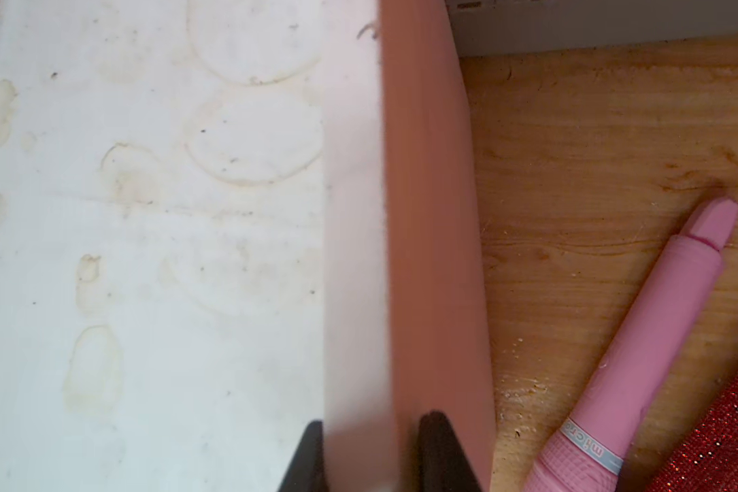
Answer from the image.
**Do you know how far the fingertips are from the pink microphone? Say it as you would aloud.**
Two hundred fifty-two millimetres

